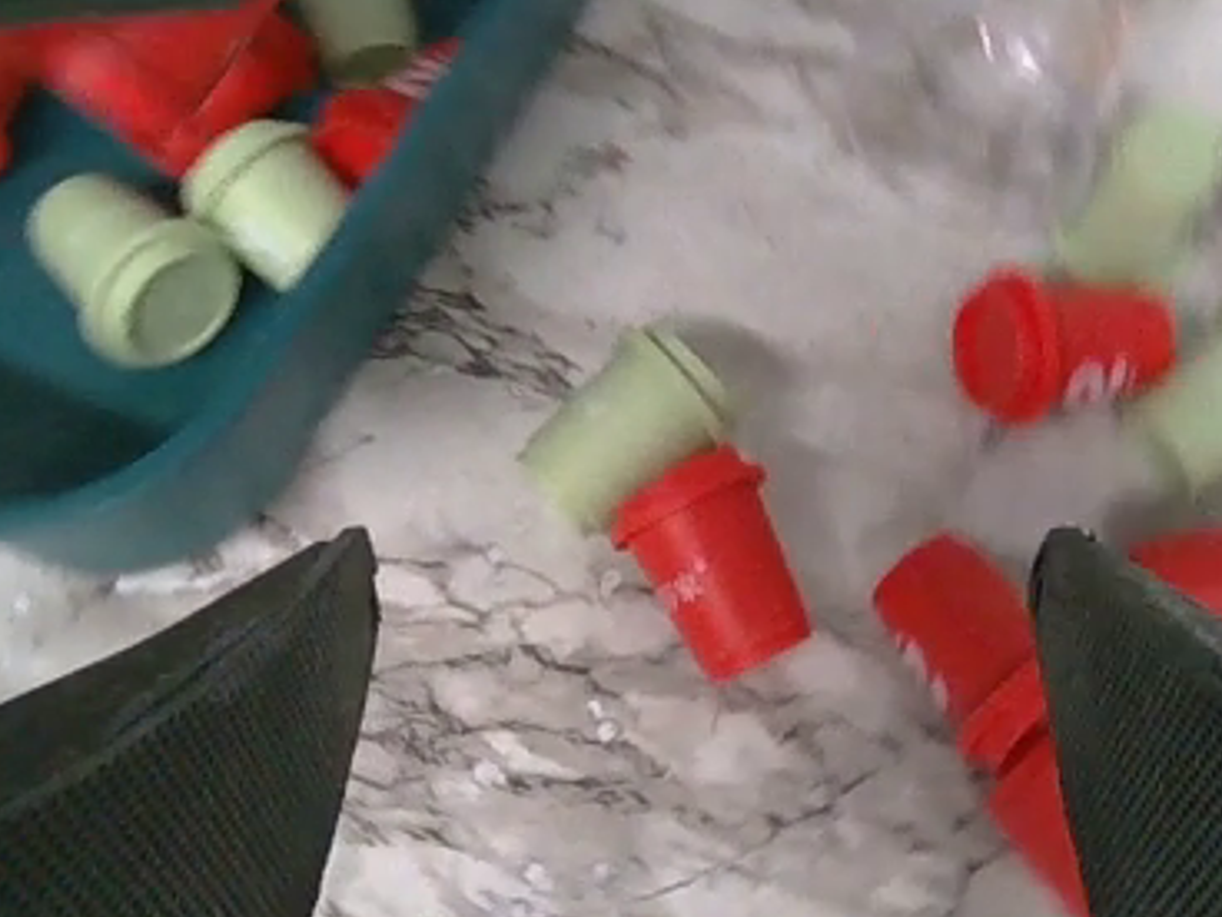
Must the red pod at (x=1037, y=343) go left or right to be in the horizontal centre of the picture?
left

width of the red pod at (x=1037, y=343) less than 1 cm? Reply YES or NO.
NO

